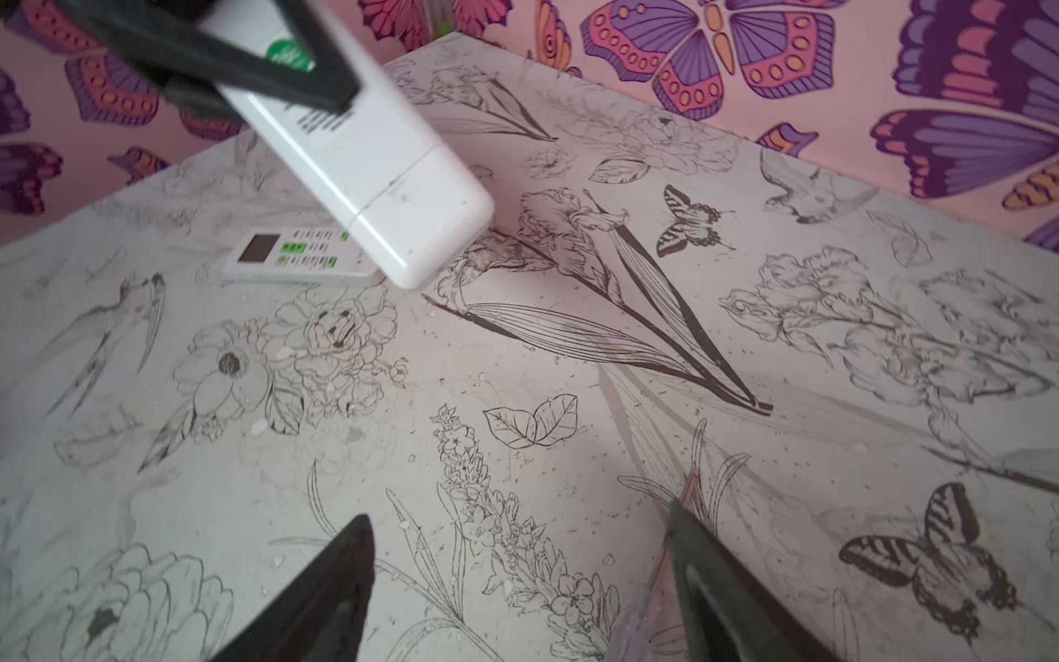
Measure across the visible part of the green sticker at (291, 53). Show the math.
Physical size ≈ 1.8 cm
Edges: (269, 46), (312, 61)
Apparent size = √((312 − 269)² + (61 − 46)²) = 46 px
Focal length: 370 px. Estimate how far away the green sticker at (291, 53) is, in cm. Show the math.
Depth = focal length × physical size ÷ apparent size = 370 × 1.8 ÷ 46 = 14.5 cm
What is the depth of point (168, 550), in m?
0.226
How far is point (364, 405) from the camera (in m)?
0.270
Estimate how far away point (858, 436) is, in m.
0.239
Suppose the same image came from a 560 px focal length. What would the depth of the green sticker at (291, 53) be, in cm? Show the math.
Depth = focal length × physical size ÷ apparent size = 560 × 1.8 ÷ 46 = 21.9 cm
